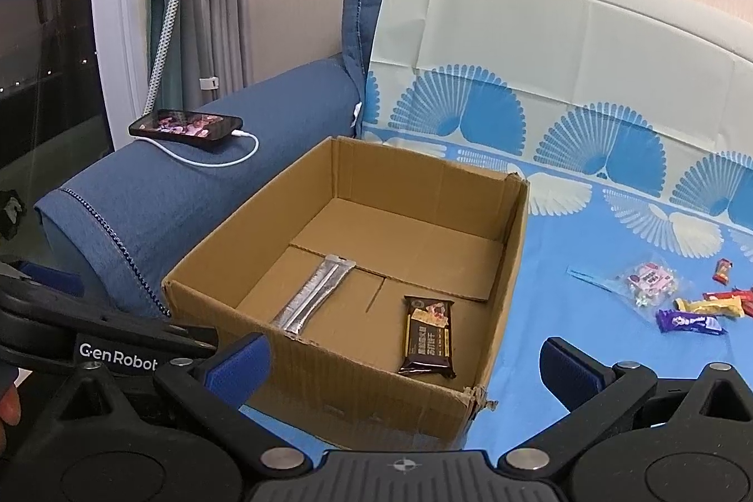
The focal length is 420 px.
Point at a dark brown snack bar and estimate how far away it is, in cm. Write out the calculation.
Position in the image: (429, 337)
Edges: (405, 335), (450, 338)
Apparent size = √((450 − 405)² + (338 − 335)²) = 45 px
Real size ≈ 4.6 cm
Depth = focal length × real size / apparent size = 420 × 4.6 / 45 = 42.9 cm
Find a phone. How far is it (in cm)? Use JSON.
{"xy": [187, 123], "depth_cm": 50.2}
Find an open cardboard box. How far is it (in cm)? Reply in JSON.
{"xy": [348, 389], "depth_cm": 30.1}
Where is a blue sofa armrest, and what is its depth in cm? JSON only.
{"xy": [187, 195], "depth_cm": 43.9}
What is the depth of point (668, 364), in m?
0.44
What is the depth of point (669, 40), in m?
0.62
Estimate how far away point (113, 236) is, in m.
0.35
